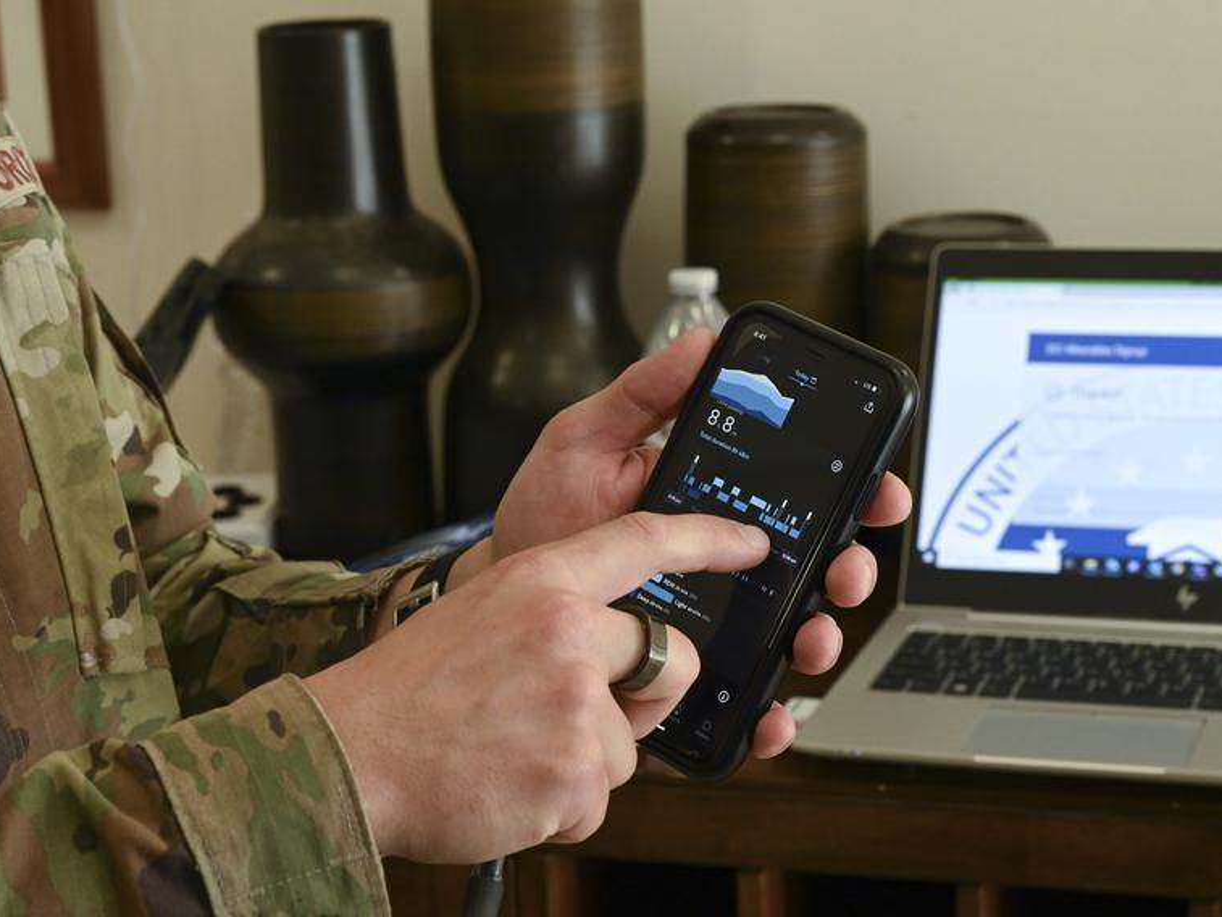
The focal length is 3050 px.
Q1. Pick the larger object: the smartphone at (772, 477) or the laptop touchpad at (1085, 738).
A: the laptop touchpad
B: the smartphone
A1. B

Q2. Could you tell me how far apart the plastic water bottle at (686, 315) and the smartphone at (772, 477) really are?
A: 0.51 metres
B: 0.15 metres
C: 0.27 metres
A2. A

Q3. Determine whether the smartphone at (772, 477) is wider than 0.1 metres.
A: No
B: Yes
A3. A

